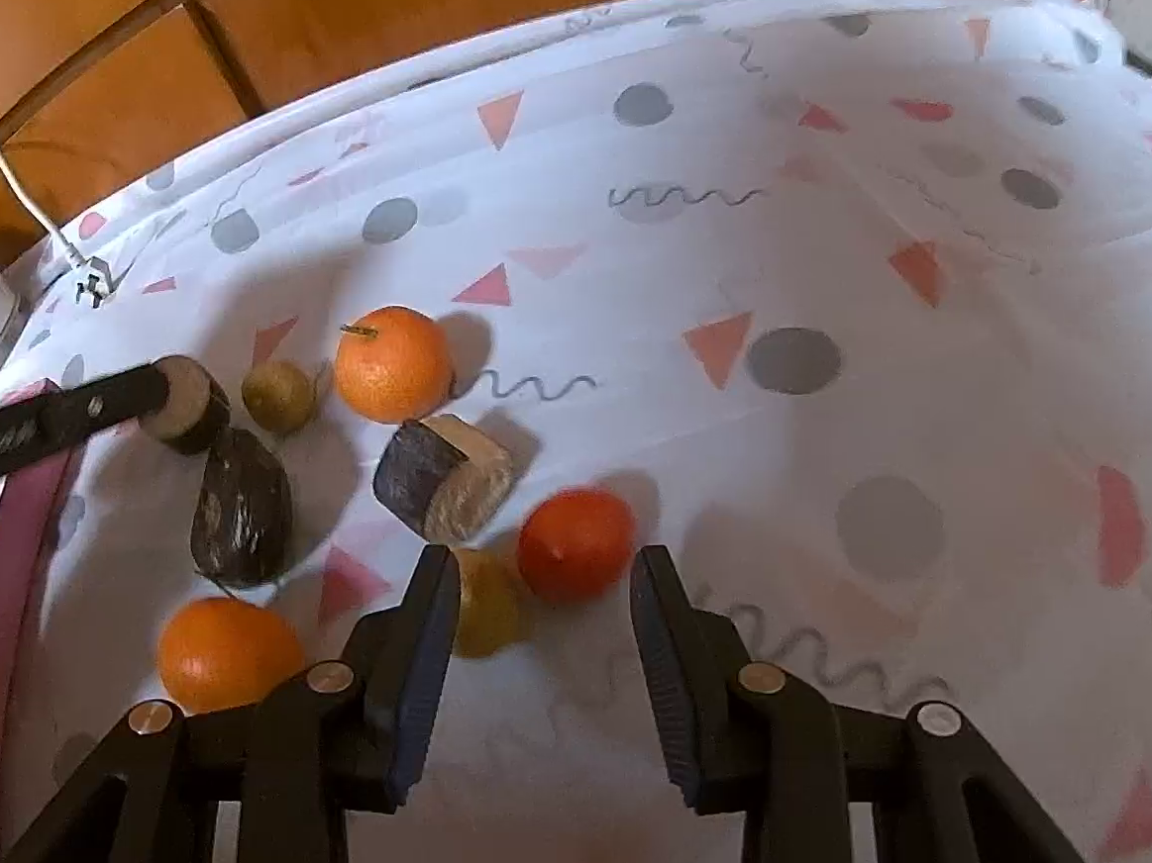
**If the small pear-like fruit at (277, 392) were slid sideways to the farther side edge of the photo, which edge would it reach, left or right?**
right

**If I'm facing the camera, should I look to my right or left of the red tomato at (577, 545) to find the small pear-like fruit at (277, 392)?**
right

**To swap the places of the dark oval fruit at (243, 508) and the tan round fruit at (486, 610), which way in the image must the dark oval fruit at (243, 508) move, left or right?**
right

**Which one, the red tomato at (577, 545) or the dark oval fruit at (243, 508), is not the leftmost of the two?**
the red tomato

**Comparing closeness to the camera, which of these claims is accurate: the small pear-like fruit at (277, 392) is nearer or the red tomato at (577, 545) is nearer?**
the red tomato is nearer

